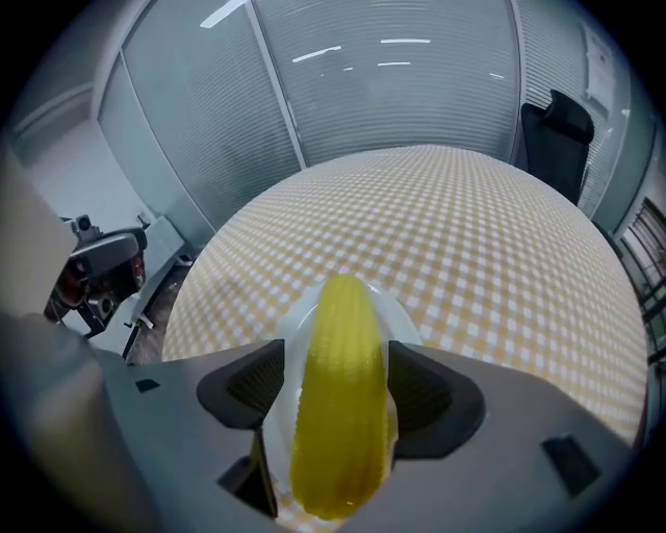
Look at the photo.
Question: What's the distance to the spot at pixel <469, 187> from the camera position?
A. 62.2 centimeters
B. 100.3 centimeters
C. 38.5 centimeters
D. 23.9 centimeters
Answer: D

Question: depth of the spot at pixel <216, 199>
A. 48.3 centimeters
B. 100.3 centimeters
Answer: B

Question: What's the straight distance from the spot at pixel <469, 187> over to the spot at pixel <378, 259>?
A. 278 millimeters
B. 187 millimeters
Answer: A

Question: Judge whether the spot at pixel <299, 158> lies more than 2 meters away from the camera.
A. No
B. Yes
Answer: A

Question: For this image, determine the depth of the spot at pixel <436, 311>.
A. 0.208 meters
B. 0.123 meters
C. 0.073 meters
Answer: B

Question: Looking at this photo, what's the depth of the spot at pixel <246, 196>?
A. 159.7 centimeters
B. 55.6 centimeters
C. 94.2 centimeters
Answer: C

